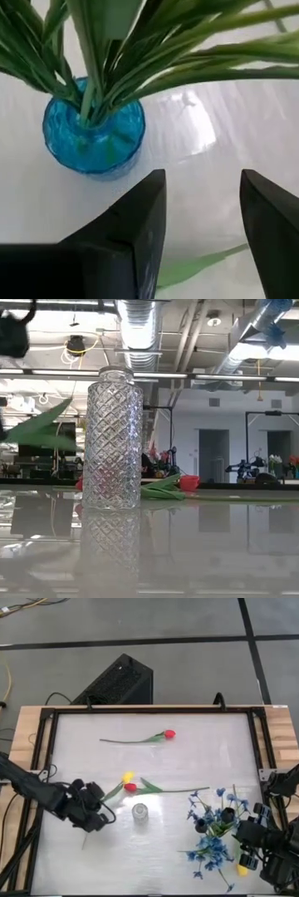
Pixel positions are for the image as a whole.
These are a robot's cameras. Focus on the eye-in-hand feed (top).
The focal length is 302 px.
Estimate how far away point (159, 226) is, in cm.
8.5
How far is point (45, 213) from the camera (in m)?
0.246
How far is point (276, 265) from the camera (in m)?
0.075
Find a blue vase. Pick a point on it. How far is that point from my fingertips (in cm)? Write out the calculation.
Where the fingertips would meet: at (205, 184), depth ≈ 10.9 cm
Blue vase: at (94, 136), depth ≈ 17.3 cm
Forward = object depth − fingertip depth = 17.3 − 10.9 = 6.4 cm
Right of the fingertips ≈ -5.7 cm
Down from the fingertips ≈ -1.7 cm
Total distance = √(forward² + right² + down²) = √(6.4² + (-5.7)² + (-1.7)²) = 8.7 cm
